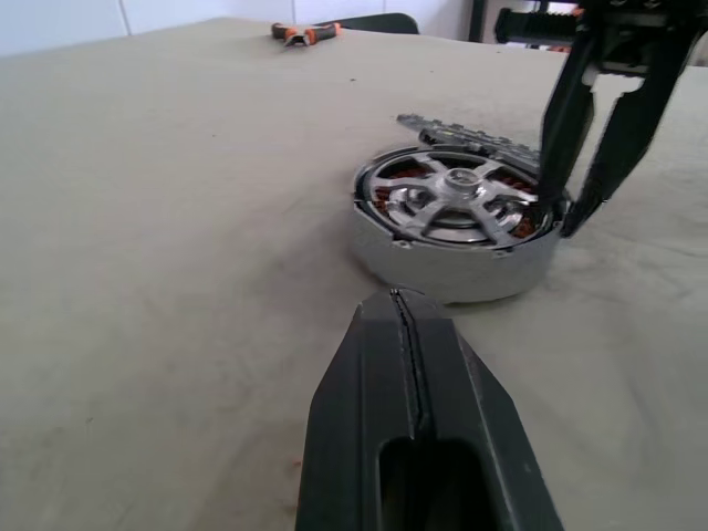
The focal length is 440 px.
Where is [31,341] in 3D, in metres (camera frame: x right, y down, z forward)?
(-0.121, 0.028, 0.160)

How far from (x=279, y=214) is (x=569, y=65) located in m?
0.148

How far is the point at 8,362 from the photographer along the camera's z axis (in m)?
0.152

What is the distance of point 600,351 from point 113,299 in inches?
7.57

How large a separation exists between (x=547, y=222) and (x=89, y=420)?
0.599 ft

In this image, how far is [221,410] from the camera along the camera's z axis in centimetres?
13.7

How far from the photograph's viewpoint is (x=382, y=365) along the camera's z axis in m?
0.066

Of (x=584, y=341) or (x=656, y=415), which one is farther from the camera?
(x=584, y=341)

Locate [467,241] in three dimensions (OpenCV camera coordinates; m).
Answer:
(0.045, -0.010, 0.173)

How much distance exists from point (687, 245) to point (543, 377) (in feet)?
0.439

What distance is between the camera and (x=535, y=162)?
218 mm

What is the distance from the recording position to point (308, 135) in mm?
319

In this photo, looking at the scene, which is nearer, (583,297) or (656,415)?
(656,415)

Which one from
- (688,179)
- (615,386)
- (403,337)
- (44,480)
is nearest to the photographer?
(403,337)

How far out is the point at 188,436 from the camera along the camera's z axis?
0.425 feet

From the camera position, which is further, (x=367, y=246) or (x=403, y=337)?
(x=367, y=246)

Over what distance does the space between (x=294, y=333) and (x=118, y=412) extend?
0.206ft

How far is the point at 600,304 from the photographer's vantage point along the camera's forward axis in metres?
0.179

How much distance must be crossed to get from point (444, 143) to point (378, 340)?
0.199 m

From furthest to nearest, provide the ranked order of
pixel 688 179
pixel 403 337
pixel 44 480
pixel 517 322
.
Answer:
pixel 688 179 > pixel 517 322 > pixel 44 480 > pixel 403 337

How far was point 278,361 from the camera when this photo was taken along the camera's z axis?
153mm

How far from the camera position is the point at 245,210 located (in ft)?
0.769

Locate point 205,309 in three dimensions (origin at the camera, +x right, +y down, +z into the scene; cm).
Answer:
(-6.0, 1.7, 17.4)
